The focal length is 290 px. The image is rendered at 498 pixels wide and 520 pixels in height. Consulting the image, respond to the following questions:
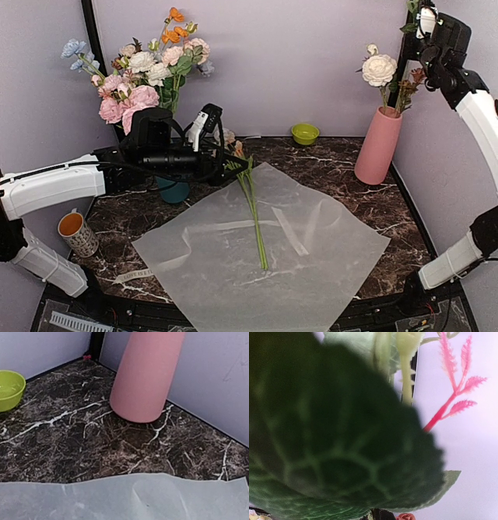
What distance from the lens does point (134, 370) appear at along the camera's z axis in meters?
0.557

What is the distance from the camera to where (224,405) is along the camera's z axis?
727 mm

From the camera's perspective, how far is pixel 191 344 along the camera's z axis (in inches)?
28.05

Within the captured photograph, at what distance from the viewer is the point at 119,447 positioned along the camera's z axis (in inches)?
22.17

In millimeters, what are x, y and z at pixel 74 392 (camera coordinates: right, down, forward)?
(-118, -79, 675)

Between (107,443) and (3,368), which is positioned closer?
(107,443)

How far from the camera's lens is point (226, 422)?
0.744 m

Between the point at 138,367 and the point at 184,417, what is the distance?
8.24 inches

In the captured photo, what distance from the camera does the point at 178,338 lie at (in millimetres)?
521

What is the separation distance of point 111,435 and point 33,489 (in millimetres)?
203

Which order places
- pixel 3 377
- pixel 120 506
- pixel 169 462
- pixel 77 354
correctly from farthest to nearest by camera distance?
pixel 77 354 > pixel 3 377 > pixel 169 462 > pixel 120 506

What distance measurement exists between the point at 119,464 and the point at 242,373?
388 millimetres

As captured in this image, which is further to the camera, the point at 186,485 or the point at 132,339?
the point at 132,339

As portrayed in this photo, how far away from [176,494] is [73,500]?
0.170 m

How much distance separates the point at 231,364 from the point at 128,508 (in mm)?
450

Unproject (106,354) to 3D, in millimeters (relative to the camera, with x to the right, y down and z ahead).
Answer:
(-59, -223, 882)

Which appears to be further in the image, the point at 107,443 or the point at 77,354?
the point at 77,354

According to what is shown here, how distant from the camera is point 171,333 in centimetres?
50.4

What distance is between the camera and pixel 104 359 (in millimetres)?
895

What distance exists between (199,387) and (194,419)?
10.6 centimetres

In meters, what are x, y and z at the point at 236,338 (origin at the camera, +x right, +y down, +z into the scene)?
(0.264, -0.215, 0.639)

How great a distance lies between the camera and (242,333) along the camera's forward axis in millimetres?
622

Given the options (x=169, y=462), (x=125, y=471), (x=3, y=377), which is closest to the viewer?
(x=125, y=471)
